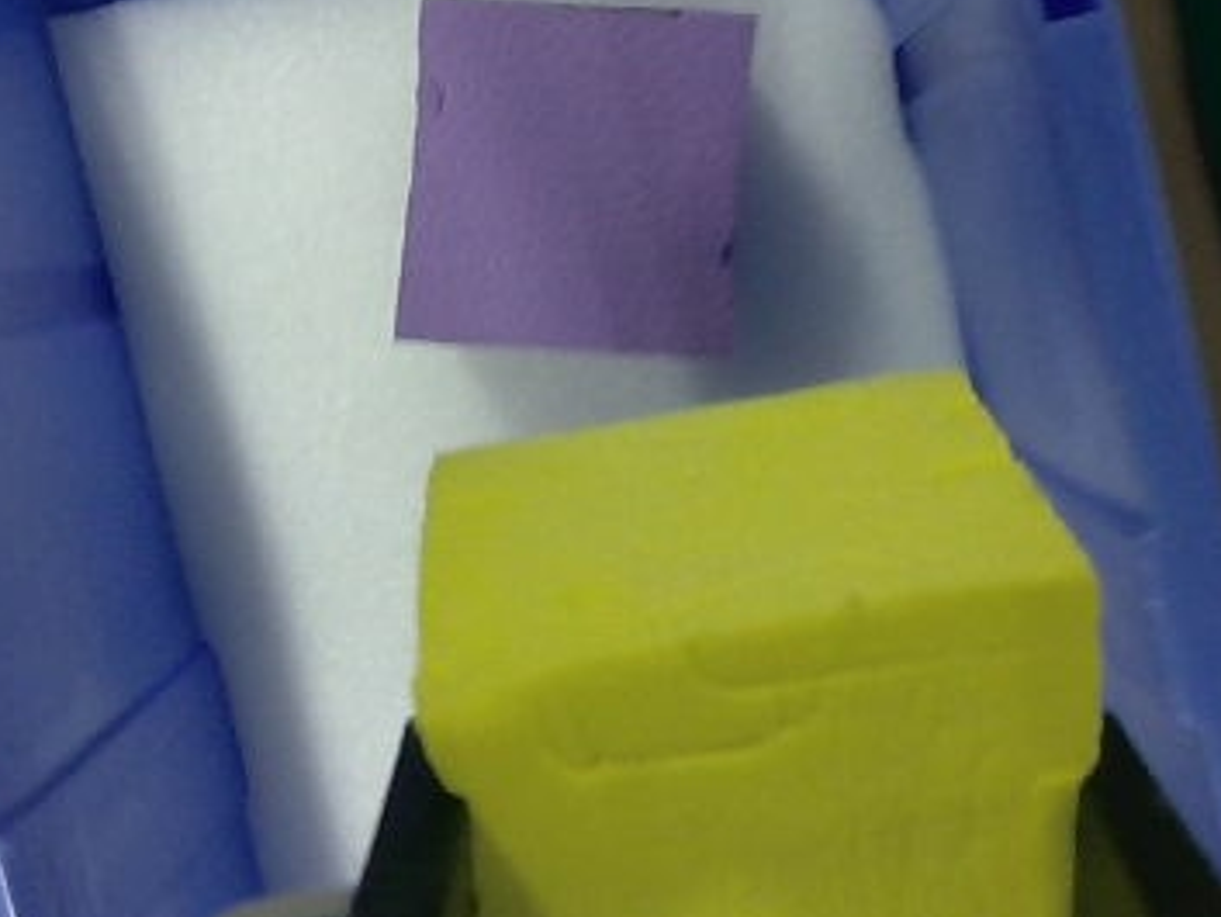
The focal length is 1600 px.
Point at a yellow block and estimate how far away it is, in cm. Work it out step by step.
Location: (762, 721)
Edges: (416, 711), (1098, 711)
Apparent size = 1098 − 416 = 682 px
True size ≈ 5.7 cm
Distance = focal length × true size / apparent size = 1600 × 5.7 / 682 = 13.4 cm
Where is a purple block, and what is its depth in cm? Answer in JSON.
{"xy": [579, 174], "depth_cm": 30.6}
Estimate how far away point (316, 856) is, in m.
0.358
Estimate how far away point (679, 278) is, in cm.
30.7
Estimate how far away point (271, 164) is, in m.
0.364
